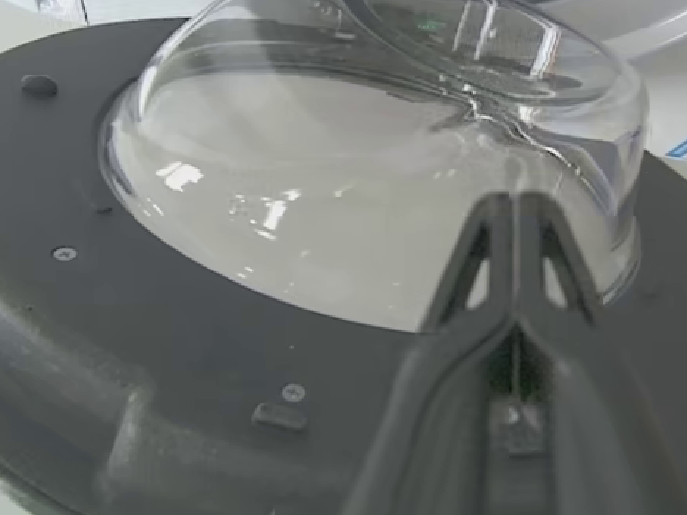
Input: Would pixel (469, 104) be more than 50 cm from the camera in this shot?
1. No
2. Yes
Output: 1.
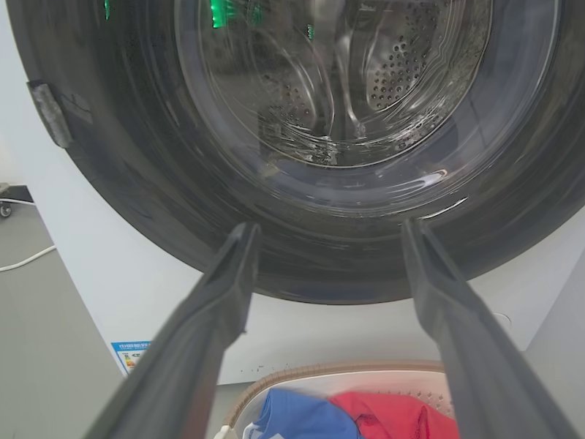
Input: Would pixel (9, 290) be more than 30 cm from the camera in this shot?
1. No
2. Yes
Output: 2.
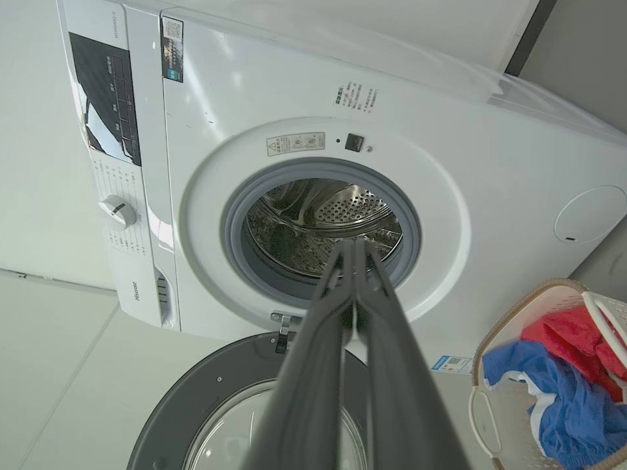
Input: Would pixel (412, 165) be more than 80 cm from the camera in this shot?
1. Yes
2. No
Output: 2.
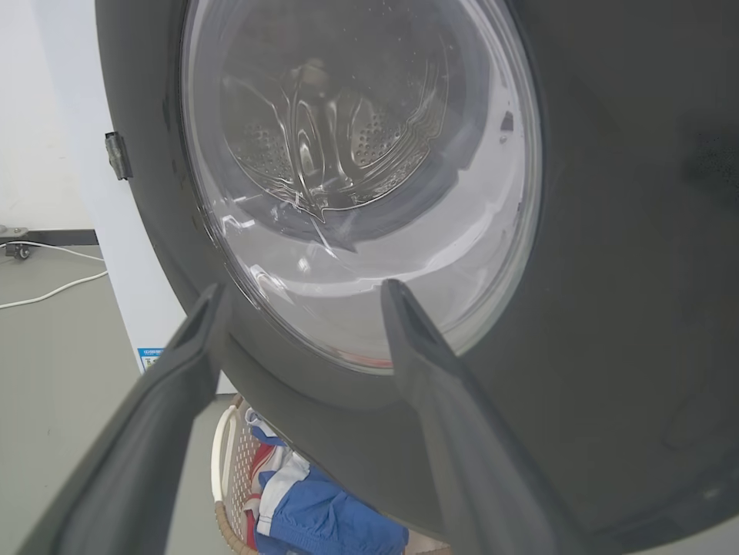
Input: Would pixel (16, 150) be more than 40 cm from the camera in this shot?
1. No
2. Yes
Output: 2.
